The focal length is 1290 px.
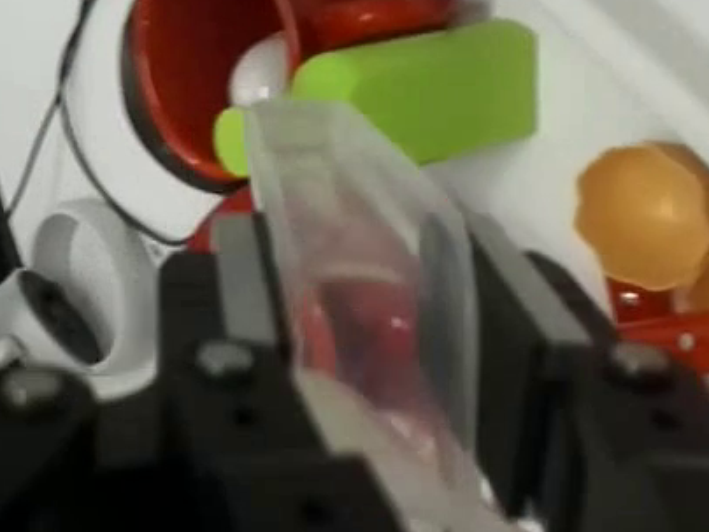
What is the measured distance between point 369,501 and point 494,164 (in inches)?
16.02

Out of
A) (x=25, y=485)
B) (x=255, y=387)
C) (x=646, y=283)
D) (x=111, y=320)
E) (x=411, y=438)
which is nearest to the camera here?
(x=25, y=485)

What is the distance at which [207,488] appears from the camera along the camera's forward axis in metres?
0.11

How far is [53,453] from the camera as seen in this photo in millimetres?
109

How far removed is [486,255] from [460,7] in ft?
1.07

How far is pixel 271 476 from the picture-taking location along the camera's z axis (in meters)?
0.10

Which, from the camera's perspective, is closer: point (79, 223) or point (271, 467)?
point (271, 467)

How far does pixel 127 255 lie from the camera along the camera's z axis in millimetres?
669

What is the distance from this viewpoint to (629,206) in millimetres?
461

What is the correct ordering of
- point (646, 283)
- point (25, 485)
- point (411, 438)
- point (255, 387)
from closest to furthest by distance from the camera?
point (25, 485) → point (255, 387) → point (411, 438) → point (646, 283)

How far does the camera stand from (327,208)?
0.17 m

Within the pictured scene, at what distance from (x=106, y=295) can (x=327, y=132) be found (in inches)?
19.83

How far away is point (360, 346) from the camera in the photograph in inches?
6.22

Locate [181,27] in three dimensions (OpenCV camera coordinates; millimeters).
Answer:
(-66, -92, 487)

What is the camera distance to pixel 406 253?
6.56 inches

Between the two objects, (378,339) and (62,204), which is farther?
(62,204)

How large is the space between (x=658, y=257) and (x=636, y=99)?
0.05 m

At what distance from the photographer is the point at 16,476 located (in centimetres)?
10.6

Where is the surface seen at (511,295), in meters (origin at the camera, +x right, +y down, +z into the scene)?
(0.017, 0.003, 0.155)

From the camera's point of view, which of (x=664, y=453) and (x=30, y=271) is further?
(x=30, y=271)

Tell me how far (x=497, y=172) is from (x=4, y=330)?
0.30 meters

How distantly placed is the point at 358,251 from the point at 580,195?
319mm

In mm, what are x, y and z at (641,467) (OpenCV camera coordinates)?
(24, 17, 118)
